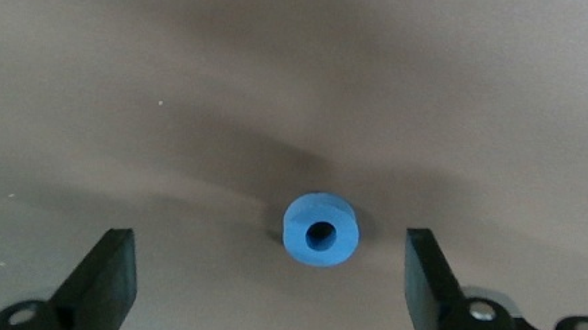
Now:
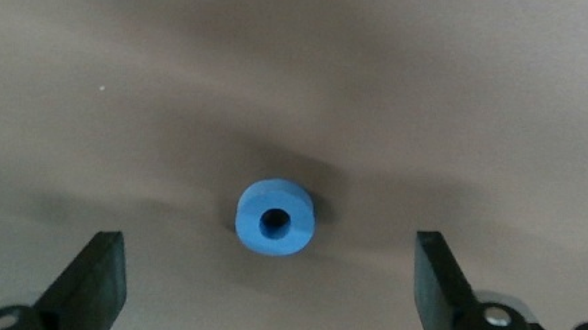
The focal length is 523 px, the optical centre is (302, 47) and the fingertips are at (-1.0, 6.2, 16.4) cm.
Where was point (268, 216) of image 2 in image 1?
[314, 228]
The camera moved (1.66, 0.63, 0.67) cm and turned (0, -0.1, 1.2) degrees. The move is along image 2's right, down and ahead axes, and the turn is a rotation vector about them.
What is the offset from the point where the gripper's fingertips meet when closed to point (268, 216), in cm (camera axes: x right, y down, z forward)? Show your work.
Same point in image 1: (314, 228)
Lens distortion: small
Without the rotation = (314, 228) rotated by (0, 0.1, -1.2) degrees = (319, 228)
Shift in x = 319 - 268 = 51 px
Pixels from centre = 319 - 302 = 17 px
Depth = (focal length * move right - pixels from centre * move ahead) / shift = (523 * 1.66 - 17 * 0.67) / 51 = (868.18 - 11.39) / 51 = 856.79 / 51 = 16.8 cm
Right of the camera = (x - centre x) * depth / focal length = (268 - 302) * 16.8 / 523 = -1.1 cm
Down from the camera = (y - centre y) * depth / focal length = (216 - 47) * 16.8 / 523 = 5.4 cm
From the fingertips = (right, down, depth) - fingertips = (-1.1, 5.4, 16.8) - (-1.0, 6.2, 16.4) = (-0.1, -0.8, 0.4) cm
Is that point where the fingertips would close? yes
